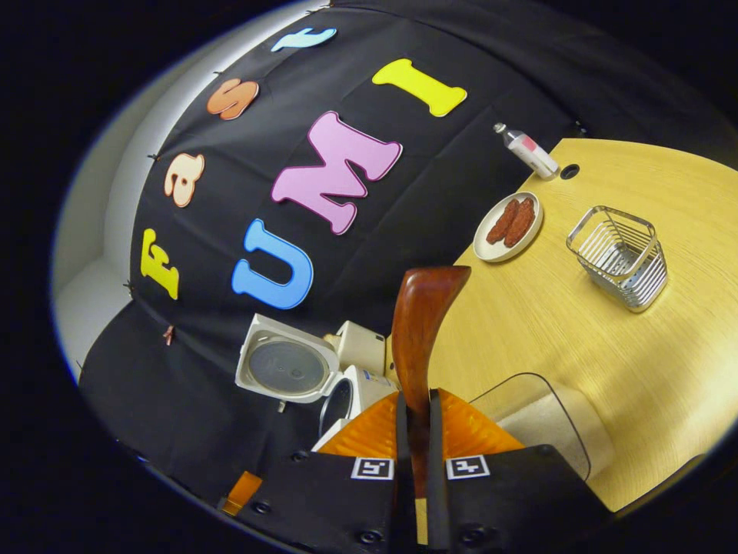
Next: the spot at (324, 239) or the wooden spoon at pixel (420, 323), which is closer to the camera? the wooden spoon at pixel (420, 323)
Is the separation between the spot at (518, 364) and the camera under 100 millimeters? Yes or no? no
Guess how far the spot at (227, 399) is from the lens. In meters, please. 0.883 meters
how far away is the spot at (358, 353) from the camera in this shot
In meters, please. 0.685 meters
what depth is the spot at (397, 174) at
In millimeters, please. 671 millimeters
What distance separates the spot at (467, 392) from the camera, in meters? 0.360 meters
